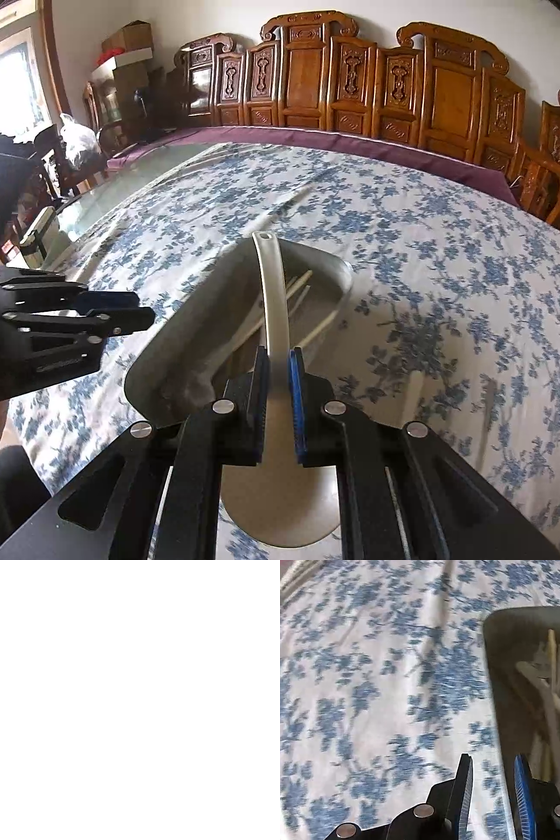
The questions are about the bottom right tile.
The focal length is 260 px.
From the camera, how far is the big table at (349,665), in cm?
28.9 cm.
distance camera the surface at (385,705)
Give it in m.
0.249 m.
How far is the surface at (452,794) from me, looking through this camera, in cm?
9.2 cm.
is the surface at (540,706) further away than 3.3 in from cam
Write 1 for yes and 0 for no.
1
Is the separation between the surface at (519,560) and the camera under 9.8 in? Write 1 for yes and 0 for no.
0
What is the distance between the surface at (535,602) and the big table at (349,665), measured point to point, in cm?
23.6 cm.
